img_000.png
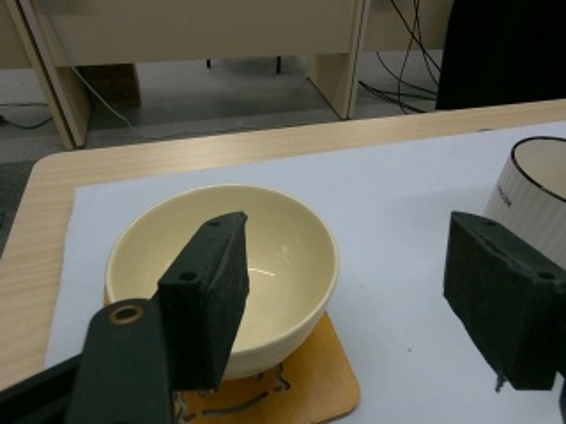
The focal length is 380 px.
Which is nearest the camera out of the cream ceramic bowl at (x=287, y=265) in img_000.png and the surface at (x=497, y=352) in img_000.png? the surface at (x=497, y=352) in img_000.png
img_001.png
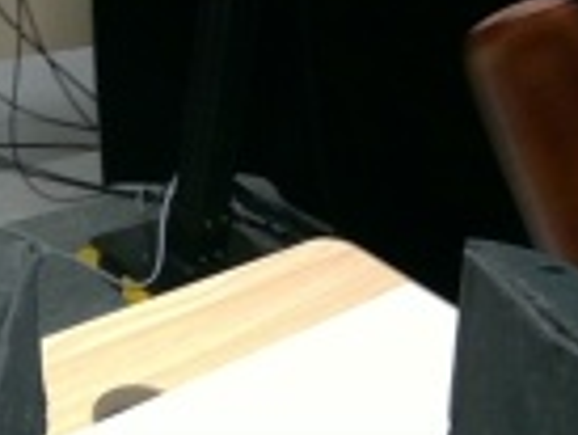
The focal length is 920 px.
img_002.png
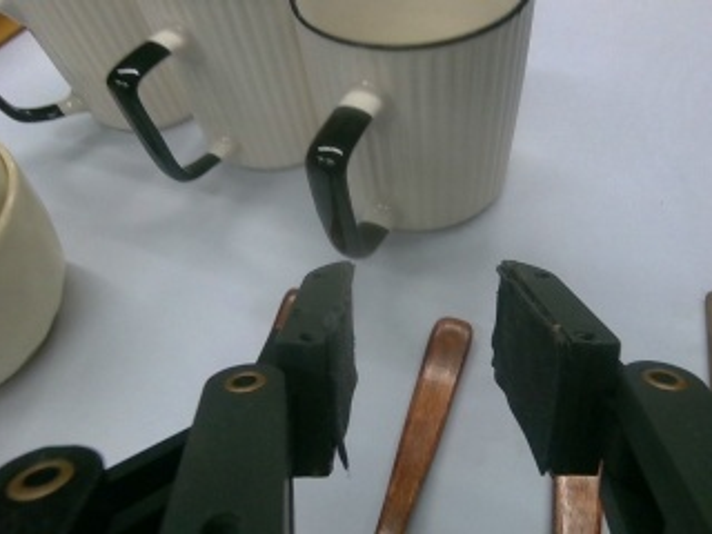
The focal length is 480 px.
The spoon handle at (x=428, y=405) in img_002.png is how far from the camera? 17.3 cm
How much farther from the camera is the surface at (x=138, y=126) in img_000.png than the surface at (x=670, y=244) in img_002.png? 157.2 cm
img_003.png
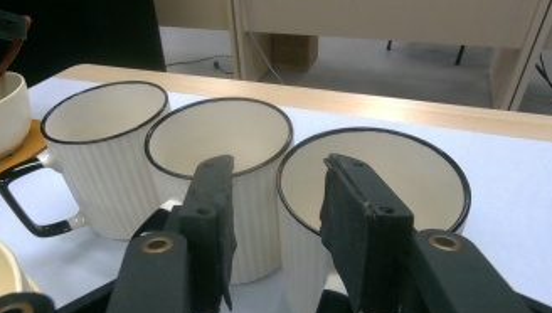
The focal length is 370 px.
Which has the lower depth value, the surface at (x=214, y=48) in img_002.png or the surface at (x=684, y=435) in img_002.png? the surface at (x=684, y=435) in img_002.png
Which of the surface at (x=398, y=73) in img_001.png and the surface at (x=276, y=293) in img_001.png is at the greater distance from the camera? the surface at (x=398, y=73) in img_001.png
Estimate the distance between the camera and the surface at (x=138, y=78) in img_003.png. 58.3 cm
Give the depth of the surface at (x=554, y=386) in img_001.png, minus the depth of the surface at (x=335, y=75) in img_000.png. -178.8 cm
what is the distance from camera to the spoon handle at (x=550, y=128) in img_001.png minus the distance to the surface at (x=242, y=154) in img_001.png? -161.0 cm
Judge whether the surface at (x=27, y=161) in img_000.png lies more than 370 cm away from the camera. no
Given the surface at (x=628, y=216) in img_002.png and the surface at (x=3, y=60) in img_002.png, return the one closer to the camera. the surface at (x=628, y=216) in img_002.png
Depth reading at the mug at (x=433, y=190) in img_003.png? 19.3 cm
